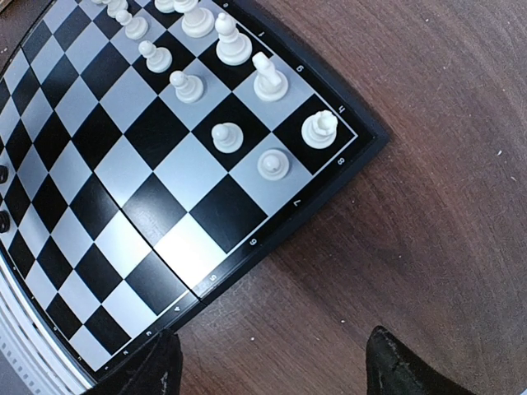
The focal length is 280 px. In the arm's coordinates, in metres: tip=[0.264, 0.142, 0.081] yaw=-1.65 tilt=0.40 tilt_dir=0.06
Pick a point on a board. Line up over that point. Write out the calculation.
Board: at (137, 221)
Spot straight below the gripper: (279, 283)
Error right in the picture ≈ -0.081 m
Error up in the picture ≈ 0.040 m
Picture right, in the arm's axes = (cos(yaw), sin(yaw)) = (cos(-1.65), sin(-1.65)) = (-0.079, -0.997)
Picture up, in the arm's axes = (-sin(yaw), cos(yaw)) = (0.997, -0.079)
Move = error right · picture right + error up · picture up = -0.081 · (-0.079, -0.997) + 0.040 · (0.997, -0.079) = (0.046, 0.078) m
New position = tip + move = (0.264, 0.142) + (0.046, 0.078) = (0.310, 0.220) m
Length of the move = √(0.046² + 0.078²) = 0.091 m
Lined up before moving (within 0.02 m)? 0.091 ≥ 0.02, so no
